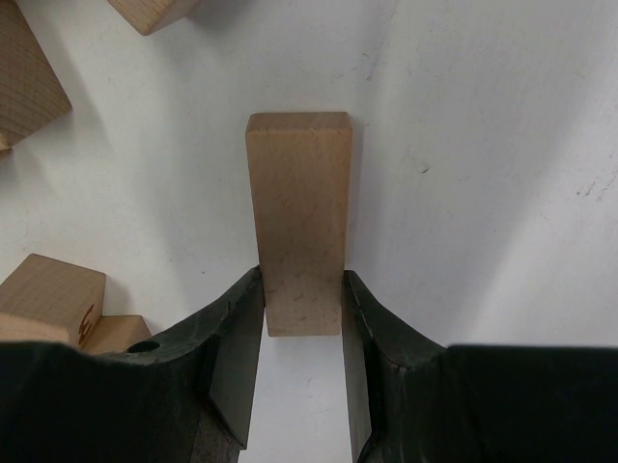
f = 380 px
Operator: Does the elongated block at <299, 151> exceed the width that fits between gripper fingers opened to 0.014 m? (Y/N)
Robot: Y
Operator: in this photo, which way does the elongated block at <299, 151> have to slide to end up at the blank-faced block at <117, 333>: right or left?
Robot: left
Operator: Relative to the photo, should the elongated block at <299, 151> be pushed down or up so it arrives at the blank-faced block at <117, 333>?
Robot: down
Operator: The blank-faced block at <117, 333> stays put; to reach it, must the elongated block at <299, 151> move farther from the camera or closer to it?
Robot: farther
